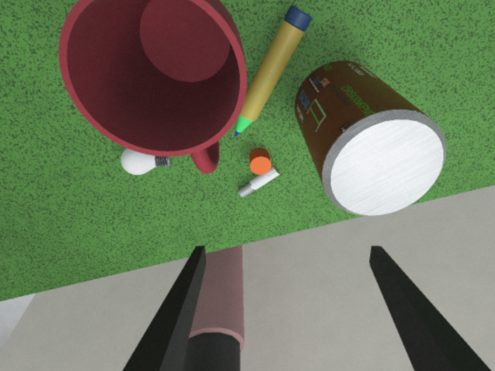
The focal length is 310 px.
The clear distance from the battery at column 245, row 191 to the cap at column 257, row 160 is 0.2 inches.
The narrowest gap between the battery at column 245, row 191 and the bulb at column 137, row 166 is 2.7 inches.
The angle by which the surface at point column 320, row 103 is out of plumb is 0°.
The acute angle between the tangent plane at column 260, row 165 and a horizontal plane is 0°.
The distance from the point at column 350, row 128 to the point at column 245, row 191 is 6.2 inches.
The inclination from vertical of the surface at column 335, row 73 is 0°.
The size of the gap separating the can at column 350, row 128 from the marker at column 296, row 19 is 0.8 inches.
